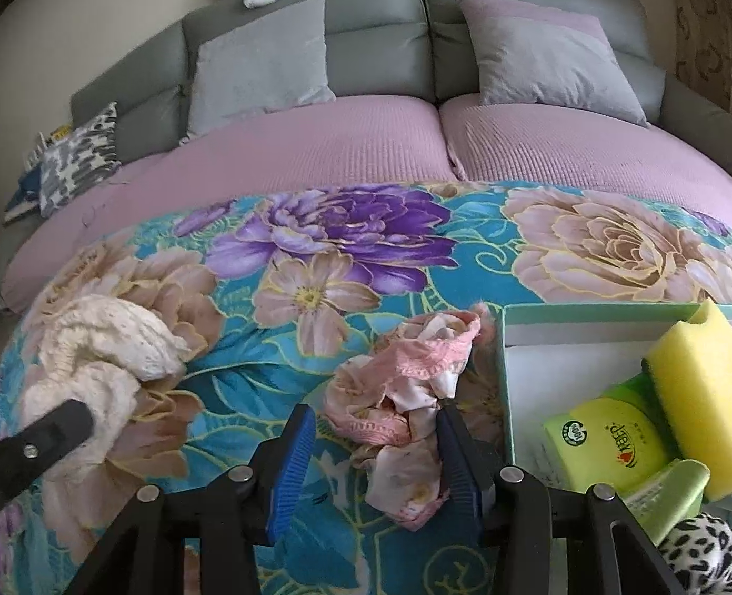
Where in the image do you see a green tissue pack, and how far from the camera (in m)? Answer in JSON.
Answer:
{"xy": [609, 440], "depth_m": 0.088}

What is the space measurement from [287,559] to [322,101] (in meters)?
0.756

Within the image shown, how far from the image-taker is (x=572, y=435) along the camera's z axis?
96 mm

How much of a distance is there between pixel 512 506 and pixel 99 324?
16.4cm

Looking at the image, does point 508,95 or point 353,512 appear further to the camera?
point 508,95

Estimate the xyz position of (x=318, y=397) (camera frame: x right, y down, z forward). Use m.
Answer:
(-0.024, 0.049, 0.154)

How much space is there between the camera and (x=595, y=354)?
0.137 metres

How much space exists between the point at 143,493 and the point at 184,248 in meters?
0.270

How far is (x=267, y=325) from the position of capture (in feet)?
0.631

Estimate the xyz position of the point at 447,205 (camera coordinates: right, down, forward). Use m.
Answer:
(0.066, -0.077, 0.256)

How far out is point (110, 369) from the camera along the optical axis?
10.6cm

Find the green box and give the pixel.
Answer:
(506, 372)

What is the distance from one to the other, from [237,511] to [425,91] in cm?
91.0

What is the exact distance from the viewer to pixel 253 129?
547mm

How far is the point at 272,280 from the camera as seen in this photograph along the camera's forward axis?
0.221m

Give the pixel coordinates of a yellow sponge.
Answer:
(703,398)

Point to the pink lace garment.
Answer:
(409, 377)

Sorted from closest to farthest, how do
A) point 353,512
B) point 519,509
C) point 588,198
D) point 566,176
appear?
point 519,509 < point 353,512 < point 588,198 < point 566,176

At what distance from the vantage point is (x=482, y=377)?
147mm

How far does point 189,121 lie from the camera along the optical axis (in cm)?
66.8

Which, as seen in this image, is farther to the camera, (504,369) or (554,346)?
(554,346)
